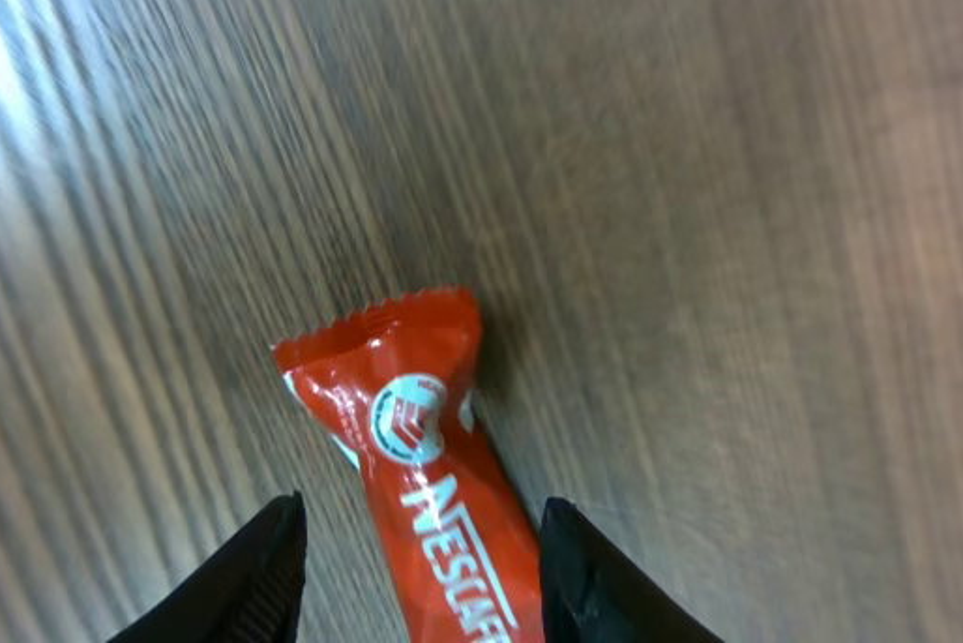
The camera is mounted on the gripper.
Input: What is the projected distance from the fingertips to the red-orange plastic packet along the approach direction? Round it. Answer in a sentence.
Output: The approach-axis offset between the TCP and the red-orange plastic packet is 1 cm.
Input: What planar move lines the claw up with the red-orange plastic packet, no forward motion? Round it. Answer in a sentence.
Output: The planar move that aligns the end effector with the red-orange plastic packet is 1 cm left and 2 cm up.
